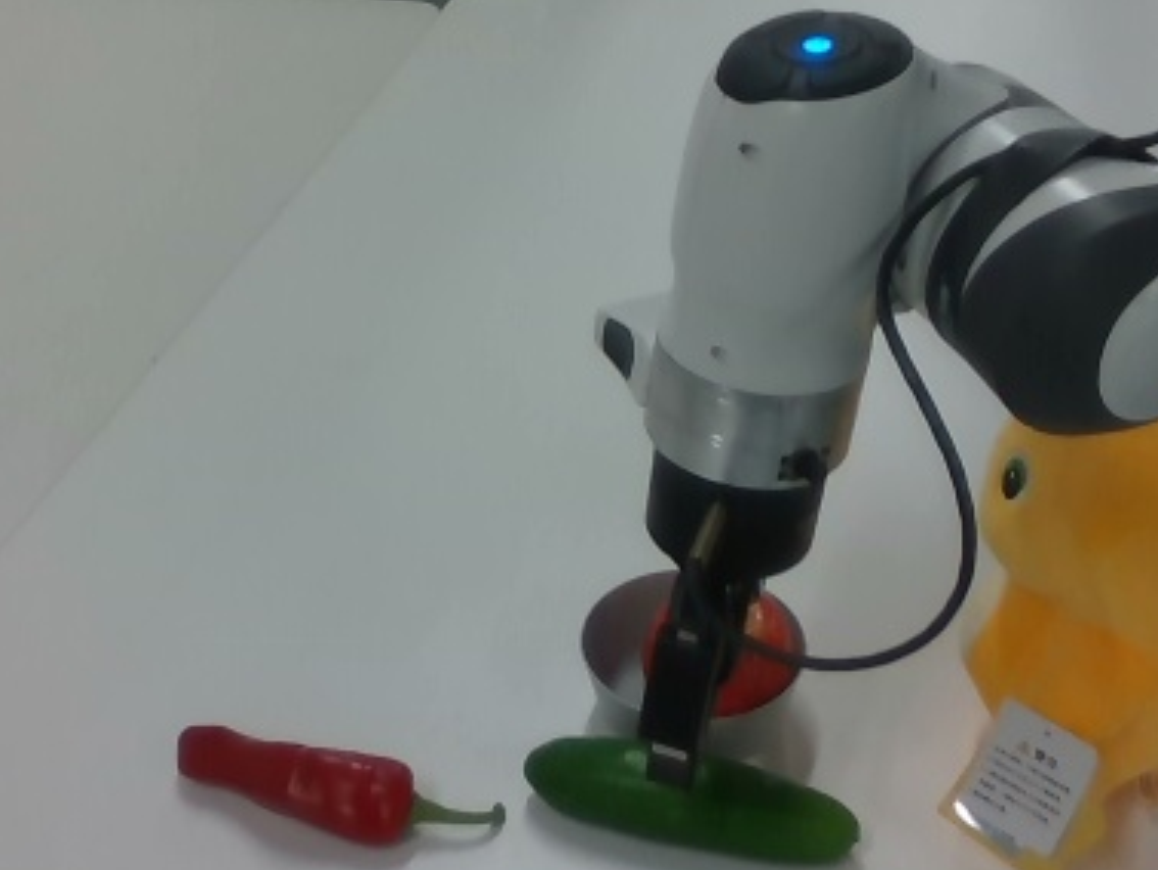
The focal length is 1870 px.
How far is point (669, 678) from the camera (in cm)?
79.4
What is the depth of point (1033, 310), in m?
0.663
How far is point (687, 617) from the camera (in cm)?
80.2
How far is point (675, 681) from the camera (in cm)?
79.9
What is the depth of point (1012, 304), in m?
0.672
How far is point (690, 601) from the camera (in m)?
0.807
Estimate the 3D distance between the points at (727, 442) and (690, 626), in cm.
9.3
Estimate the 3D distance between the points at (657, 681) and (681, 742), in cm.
3.3
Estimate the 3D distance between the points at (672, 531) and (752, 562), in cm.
3.6
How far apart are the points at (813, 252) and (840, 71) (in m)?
0.067
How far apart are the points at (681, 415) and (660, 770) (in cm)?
18.1
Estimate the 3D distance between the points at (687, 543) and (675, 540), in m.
0.007
